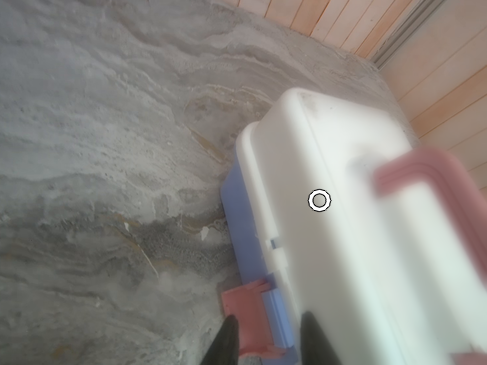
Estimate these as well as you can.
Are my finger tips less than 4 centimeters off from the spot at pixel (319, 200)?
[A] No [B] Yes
A
